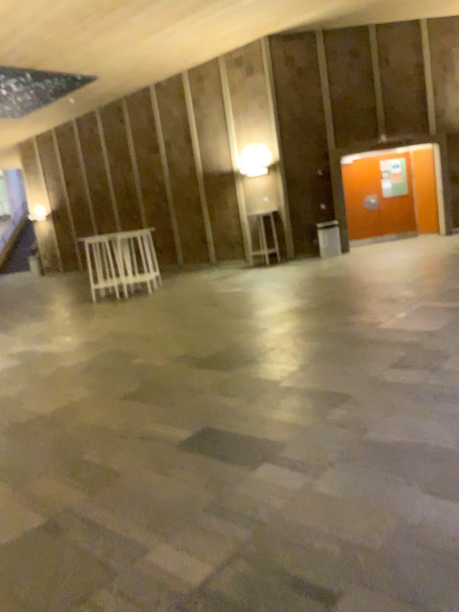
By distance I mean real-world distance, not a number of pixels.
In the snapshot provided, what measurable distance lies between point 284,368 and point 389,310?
1550mm

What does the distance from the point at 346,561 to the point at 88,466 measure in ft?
5.20

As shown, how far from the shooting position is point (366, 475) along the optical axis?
2.28 m

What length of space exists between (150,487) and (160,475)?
0.37ft

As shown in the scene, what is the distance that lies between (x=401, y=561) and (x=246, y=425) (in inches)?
54.9

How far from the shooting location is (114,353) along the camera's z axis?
4.93m

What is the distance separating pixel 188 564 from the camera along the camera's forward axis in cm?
186

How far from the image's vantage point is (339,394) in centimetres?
329

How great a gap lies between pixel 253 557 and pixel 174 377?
7.76ft

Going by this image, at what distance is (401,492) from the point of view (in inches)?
83.3

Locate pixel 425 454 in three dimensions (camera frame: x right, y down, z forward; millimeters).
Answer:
(924, 727, 2410)

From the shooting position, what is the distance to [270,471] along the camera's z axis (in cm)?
246

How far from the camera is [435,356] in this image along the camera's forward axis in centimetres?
370

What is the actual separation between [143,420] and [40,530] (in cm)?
114

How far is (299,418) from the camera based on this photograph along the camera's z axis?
3.02 meters

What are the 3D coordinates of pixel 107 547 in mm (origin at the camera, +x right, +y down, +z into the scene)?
(-480, 987, 2043)

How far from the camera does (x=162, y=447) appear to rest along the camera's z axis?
9.53 feet

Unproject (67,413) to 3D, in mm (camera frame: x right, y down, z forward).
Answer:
(-1157, 819, 3682)
